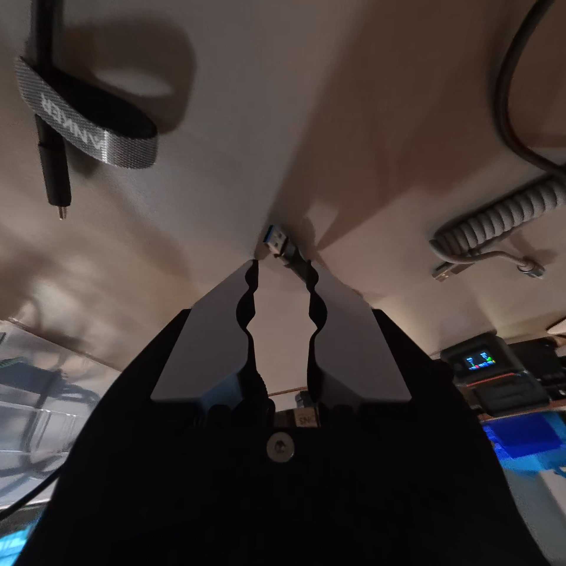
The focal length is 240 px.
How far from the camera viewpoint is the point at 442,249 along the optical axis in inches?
5.85

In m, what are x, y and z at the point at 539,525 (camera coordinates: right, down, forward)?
(2.654, 2.513, 2.462)

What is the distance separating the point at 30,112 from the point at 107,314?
0.137 meters

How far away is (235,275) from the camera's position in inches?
4.58

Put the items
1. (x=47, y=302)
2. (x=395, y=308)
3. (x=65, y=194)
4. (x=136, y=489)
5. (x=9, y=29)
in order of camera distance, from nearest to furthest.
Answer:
1. (x=136, y=489)
2. (x=9, y=29)
3. (x=65, y=194)
4. (x=47, y=302)
5. (x=395, y=308)

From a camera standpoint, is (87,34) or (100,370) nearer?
(87,34)

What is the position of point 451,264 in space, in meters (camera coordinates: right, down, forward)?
(0.127, -0.014, 0.179)

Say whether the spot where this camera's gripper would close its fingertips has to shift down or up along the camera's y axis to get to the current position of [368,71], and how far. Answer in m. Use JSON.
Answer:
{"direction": "up", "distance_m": 0.063}

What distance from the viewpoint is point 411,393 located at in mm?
65

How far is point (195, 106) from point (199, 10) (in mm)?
24

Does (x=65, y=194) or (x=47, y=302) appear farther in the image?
(x=47, y=302)

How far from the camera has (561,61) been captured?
0.091 meters

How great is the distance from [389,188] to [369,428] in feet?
0.374

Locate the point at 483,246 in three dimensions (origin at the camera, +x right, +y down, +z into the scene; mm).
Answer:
(143, -26, 169)

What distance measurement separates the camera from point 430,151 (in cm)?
11.3

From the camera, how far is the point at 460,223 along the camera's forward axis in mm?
149

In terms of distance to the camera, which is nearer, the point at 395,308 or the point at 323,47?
the point at 323,47

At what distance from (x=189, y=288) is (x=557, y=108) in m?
0.214

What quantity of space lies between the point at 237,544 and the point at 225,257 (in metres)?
0.129

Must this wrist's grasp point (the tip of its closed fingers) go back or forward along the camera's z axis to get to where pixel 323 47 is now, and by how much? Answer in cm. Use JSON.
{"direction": "back", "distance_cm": 7.4}

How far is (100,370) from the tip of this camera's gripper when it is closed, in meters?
0.228

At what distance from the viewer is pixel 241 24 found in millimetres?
73

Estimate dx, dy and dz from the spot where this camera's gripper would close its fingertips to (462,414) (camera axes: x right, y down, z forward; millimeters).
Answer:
(45, 46, -94)

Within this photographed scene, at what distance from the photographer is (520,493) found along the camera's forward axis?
8.576 feet

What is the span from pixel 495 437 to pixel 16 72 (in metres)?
1.986

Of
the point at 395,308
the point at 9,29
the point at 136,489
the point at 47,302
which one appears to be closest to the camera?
the point at 136,489

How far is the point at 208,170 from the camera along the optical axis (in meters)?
0.106
